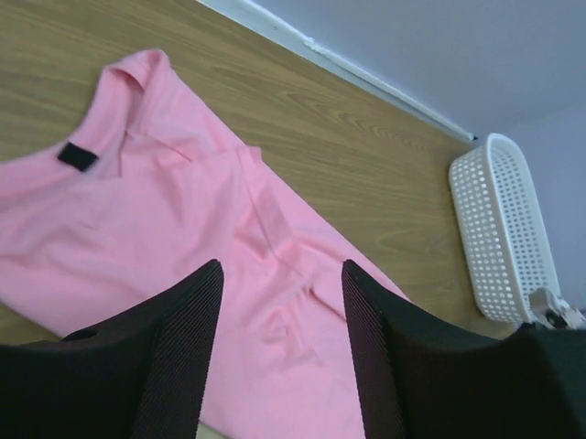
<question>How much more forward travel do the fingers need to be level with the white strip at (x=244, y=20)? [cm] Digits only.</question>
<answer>35.5</answer>
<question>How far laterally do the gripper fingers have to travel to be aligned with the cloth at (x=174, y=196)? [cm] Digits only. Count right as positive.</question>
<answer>-9.3</answer>
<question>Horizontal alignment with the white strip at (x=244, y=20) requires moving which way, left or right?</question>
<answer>left</answer>
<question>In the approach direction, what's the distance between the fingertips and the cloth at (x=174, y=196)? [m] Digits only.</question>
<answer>0.120</answer>
